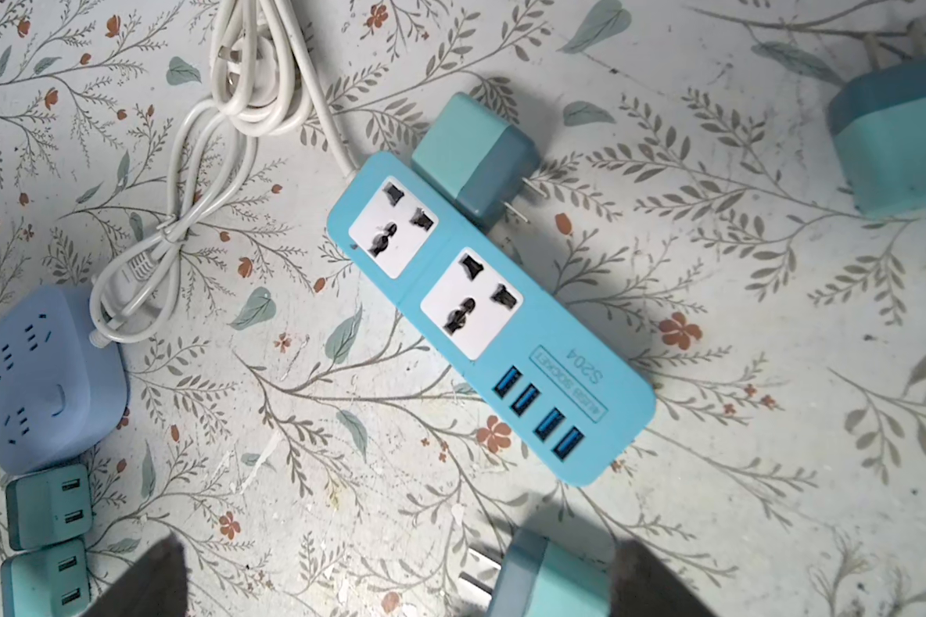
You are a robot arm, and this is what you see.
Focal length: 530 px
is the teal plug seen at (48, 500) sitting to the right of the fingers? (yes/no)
no

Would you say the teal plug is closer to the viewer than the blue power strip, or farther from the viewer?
farther

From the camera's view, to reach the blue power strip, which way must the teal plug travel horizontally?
right

